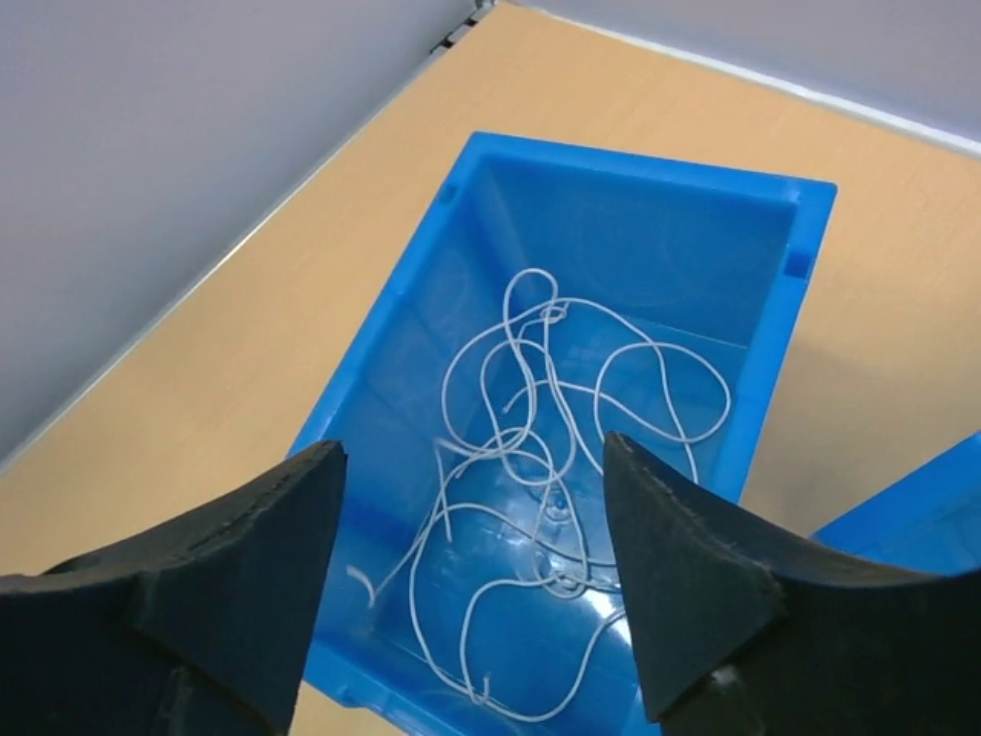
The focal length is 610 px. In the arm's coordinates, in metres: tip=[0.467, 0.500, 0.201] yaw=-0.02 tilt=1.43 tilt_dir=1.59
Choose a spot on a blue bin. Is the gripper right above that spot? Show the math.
Blue bin: pixel (699, 252)
Going straight down, the gripper lands at: (567, 586)
Error right in the picture ≈ 0.076 m
Error up in the picture ≈ 0.115 m
Picture right, in the arm's axes = (cos(yaw), sin(yaw)) = (cos(-0.02), sin(-0.02)) = (1.000, -0.020)
Picture up, in the arm's axes = (-sin(yaw), cos(yaw)) = (0.020, 1.000)
Move = error right * picture right + error up * picture up = 0.076 * (1.000, -0.020) + 0.115 * (0.020, 1.000) = (0.078, 0.113) m
Target = tip + move = (0.467, 0.500) + (0.078, 0.113) = (0.545, 0.613) m
Distance to move = sqrt(0.078^2 + 0.113^2) = 0.137 m
Lined up (within 0.02 m)? 0.137 >= 0.02, so no
